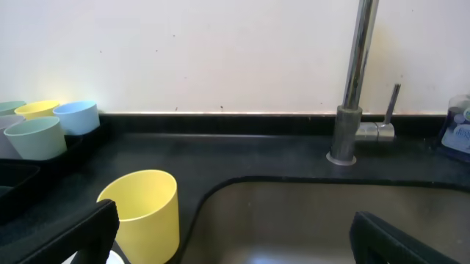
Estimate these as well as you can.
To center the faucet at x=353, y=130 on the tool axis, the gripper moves 18cm to the right and 10cm down.
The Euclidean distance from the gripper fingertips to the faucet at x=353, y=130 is 34cm.
